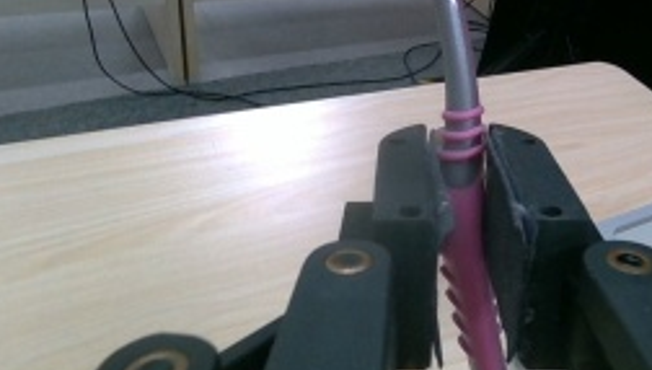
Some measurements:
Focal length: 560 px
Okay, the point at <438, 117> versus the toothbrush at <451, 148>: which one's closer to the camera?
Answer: toothbrush at <451, 148>
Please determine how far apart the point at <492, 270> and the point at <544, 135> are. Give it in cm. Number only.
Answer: 41
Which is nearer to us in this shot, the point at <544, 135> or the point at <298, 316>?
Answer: point at <298, 316>
